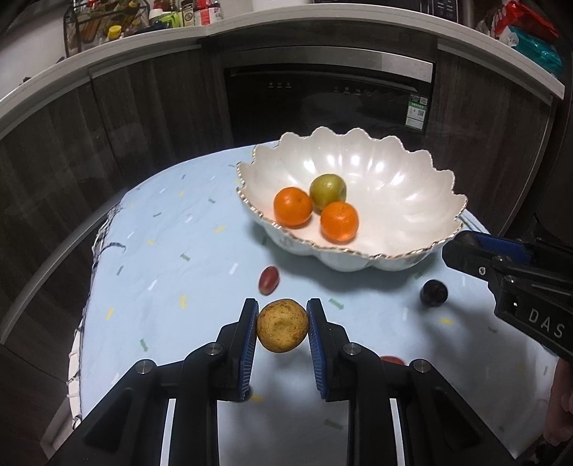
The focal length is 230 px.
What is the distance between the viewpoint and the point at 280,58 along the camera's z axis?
48.3 cm

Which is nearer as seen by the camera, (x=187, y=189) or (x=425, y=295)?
(x=425, y=295)

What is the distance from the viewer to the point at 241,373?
0.214ft

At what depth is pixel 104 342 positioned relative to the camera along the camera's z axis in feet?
0.539

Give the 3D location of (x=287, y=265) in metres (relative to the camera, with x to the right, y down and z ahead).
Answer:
(0.001, 0.035, 0.244)

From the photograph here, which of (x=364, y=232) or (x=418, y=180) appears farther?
(x=418, y=180)

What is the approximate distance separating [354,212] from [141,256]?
0.871 feet

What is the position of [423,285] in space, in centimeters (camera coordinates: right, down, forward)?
(13.9, 5.2, 20.0)

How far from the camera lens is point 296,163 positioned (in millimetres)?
353

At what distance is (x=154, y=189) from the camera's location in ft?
1.214

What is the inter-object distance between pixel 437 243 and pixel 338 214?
0.354ft

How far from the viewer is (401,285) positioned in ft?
0.708

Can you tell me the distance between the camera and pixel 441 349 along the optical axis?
0.158 meters

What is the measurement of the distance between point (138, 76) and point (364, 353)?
67.3 cm

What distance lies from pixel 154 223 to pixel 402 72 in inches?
22.42

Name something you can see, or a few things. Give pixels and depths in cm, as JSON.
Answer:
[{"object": "tabletop", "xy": [194, 254], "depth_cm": 25.8}, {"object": "small dark fruit", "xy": [434, 292], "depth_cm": 18.7}, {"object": "red fruit", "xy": [269, 279], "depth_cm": 21.9}, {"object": "green fruit", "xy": [327, 191], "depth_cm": 26.6}, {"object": "bowl", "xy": [406, 200], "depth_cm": 30.0}]

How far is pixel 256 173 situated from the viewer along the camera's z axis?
29.8cm

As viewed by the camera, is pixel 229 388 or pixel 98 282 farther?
pixel 98 282
